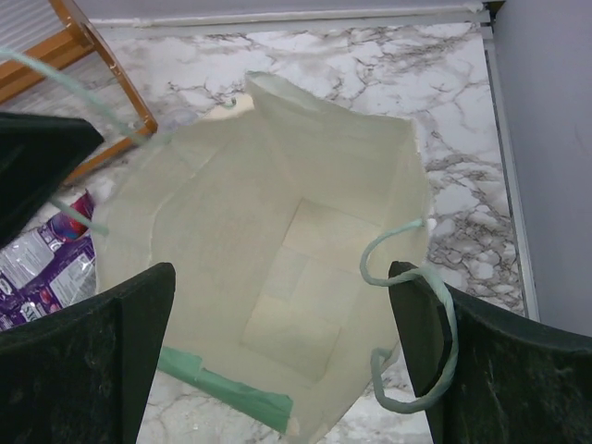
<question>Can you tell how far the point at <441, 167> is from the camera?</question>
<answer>It's about 48.7 cm away.</answer>
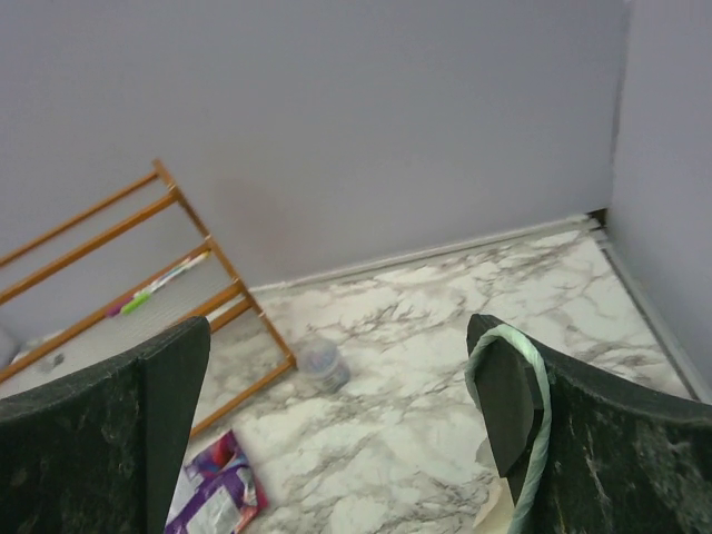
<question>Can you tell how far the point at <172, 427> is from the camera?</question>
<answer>It's about 11.6 cm away.</answer>
